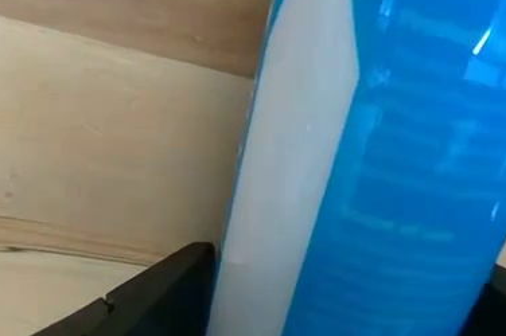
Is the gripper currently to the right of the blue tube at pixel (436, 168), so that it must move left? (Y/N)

N.

